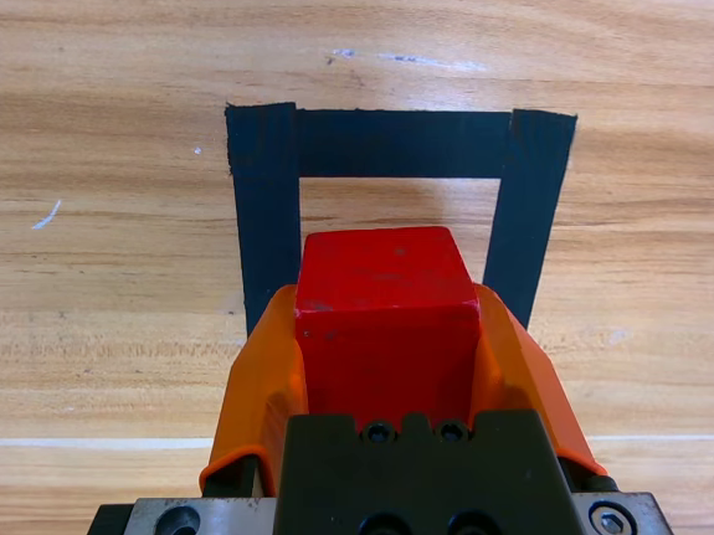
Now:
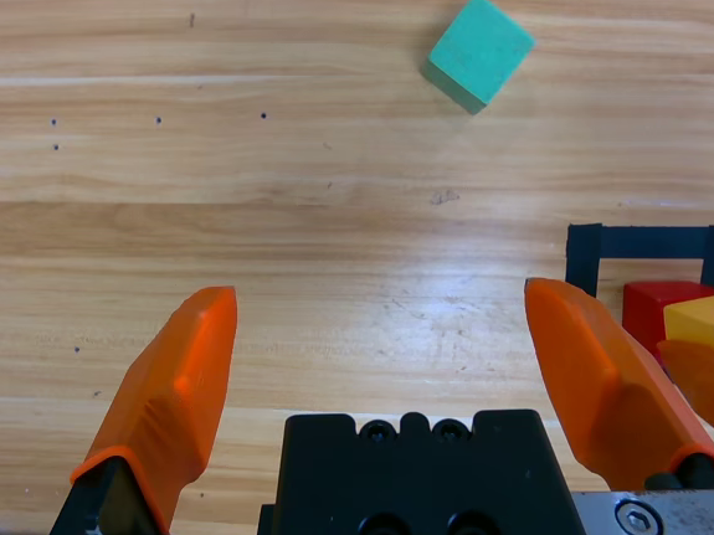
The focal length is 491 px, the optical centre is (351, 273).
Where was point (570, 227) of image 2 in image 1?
[229, 112]
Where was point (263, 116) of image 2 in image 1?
out of view
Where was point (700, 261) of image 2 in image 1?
[495, 184]
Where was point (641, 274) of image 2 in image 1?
[382, 209]
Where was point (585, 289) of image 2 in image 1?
[277, 237]
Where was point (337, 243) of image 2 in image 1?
out of view
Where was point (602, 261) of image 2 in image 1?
[305, 182]
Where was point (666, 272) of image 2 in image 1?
[429, 204]
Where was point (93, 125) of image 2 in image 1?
out of view
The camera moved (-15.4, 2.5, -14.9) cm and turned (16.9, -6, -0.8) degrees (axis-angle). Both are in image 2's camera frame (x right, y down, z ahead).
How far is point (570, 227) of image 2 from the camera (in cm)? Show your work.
In image 1: (229, 112)
Lens distortion: small
Corrected for the turn = (229, 112) rotated by (-16.9, 6, 0.8) degrees = (288, 263)
Shift in x = 288 - 570 = -282 px
Pixels from centre = 288 - 351 = -63 px
Depth = (focal length × move right - pixels from centre × move ahead) / shift = (491 × (-15.4) - (-63) × (-14.9)) / (-282) = (-7561.4 - 938.7) / (-282) = -8500.1 / (-282) = 30.1 cm
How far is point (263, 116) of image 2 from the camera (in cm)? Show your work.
In image 1: out of view, so can't triangulate
Estimated depth ≈ 30.0 cm
